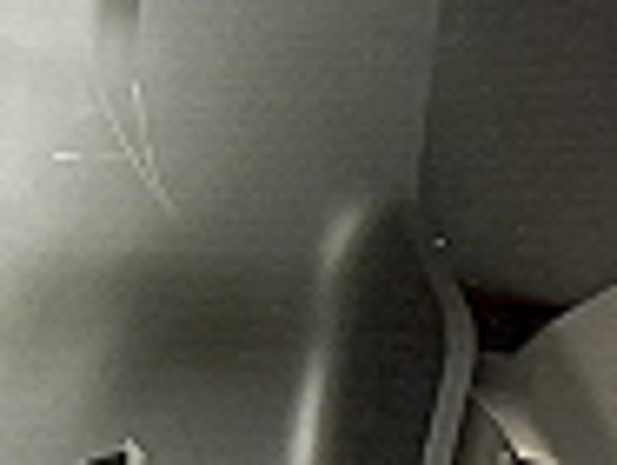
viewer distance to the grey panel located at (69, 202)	20.4 cm
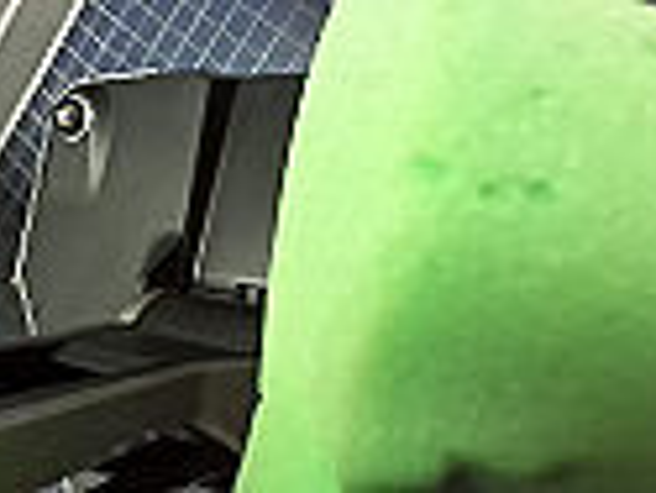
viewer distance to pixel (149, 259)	45.4 cm
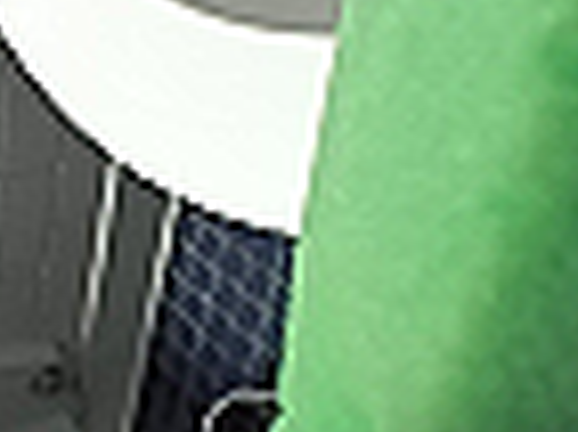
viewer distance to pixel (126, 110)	34.6 cm
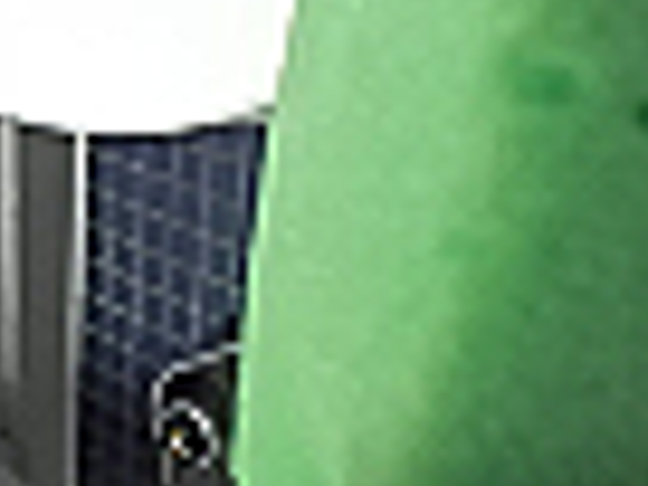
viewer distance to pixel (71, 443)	128.7 cm
